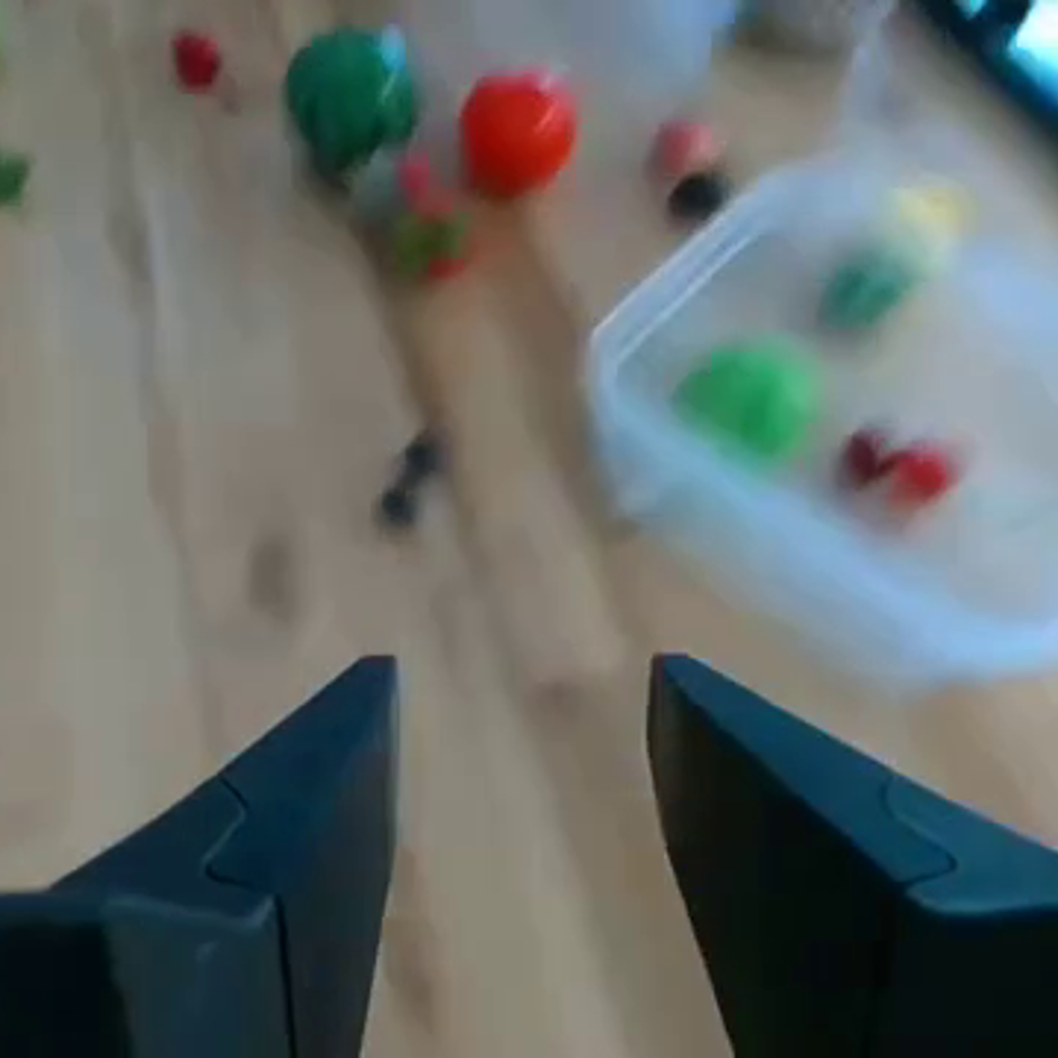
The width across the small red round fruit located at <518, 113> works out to 5 centimeters.
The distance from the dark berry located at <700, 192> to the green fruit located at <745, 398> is 17 centimeters.
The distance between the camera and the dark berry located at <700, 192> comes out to 45 centimeters.
